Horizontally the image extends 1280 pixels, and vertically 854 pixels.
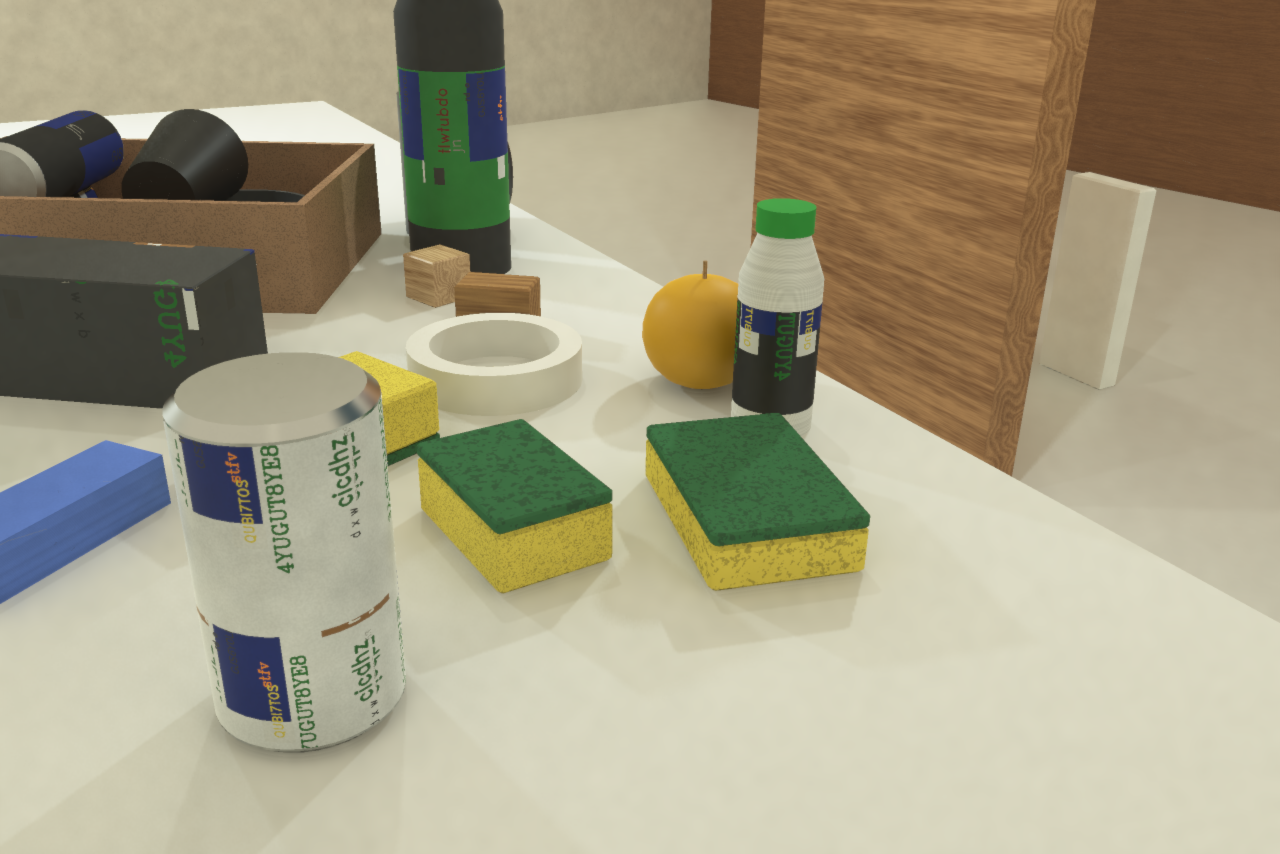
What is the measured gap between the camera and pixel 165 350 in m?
0.614

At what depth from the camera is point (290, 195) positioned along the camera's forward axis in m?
0.906

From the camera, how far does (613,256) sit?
120.12 inches

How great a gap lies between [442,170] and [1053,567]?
50.7 cm

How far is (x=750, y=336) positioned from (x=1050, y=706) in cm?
24.9

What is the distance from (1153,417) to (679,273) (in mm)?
1220

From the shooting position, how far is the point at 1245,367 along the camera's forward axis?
94.62 inches

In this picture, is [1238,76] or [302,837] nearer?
[302,837]

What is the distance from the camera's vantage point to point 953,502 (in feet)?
1.802

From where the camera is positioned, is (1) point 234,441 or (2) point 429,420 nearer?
(1) point 234,441

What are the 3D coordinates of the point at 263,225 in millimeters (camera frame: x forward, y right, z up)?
(749, -248, 133)

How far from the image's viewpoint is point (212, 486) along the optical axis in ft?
1.107

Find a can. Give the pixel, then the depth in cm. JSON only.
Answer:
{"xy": [290, 546], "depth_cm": 34.6}

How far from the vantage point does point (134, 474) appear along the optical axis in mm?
511

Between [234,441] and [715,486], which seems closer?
[234,441]

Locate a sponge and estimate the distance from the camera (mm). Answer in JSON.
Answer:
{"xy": [515, 504], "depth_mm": 469}

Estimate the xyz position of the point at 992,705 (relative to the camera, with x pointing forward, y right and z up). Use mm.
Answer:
(412, 128, -101)

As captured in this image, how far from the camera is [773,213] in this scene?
565mm

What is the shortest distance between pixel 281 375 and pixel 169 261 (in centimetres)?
31.8
